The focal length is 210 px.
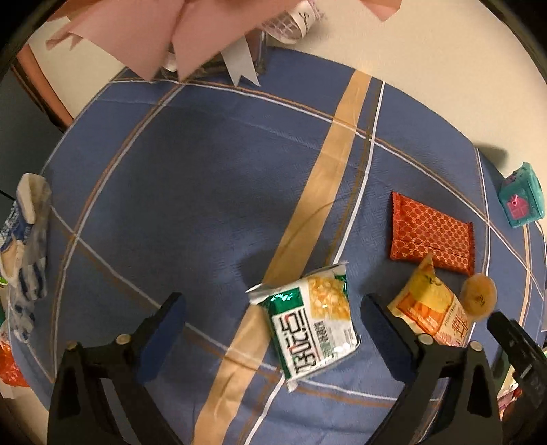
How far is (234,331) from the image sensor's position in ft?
0.448

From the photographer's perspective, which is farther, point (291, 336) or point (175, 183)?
point (175, 183)

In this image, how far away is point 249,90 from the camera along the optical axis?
0.196m

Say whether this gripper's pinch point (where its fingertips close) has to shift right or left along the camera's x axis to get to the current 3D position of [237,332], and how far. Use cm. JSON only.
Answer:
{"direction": "left", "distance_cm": 2.5}

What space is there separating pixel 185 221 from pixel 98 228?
98 millimetres

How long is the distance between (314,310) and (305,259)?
0.043m

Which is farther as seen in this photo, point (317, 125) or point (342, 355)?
point (317, 125)

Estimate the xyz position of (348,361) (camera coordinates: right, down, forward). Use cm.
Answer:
(5.8, 9.6, 13.3)

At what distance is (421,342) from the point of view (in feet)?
0.199

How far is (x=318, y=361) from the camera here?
0.112 meters

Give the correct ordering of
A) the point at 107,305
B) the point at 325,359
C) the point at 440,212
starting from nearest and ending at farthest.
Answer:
the point at 325,359 → the point at 107,305 → the point at 440,212

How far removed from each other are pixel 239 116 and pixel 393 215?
172mm

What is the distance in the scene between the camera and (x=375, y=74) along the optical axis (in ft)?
0.714

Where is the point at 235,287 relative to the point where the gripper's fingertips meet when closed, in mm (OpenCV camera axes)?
(-26, 2, 14)

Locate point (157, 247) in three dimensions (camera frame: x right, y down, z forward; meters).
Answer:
(-0.092, 0.009, 0.150)

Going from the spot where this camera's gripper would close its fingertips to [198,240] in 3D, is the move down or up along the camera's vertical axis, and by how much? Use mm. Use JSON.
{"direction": "up", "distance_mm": 31}

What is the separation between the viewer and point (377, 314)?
87mm

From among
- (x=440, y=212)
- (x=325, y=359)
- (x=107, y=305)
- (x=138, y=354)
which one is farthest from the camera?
(x=440, y=212)

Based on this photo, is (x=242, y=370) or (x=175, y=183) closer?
(x=242, y=370)

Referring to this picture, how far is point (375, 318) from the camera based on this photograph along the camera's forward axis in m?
0.089

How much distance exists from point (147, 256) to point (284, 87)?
0.227m

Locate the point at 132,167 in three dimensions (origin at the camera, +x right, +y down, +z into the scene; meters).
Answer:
(-0.140, -0.068, 0.168)

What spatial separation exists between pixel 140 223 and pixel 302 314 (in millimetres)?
146

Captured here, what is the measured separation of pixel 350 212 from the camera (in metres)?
0.162

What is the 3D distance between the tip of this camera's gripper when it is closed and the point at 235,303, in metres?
0.031

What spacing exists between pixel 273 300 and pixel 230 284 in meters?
0.041

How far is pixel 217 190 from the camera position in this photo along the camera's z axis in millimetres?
163
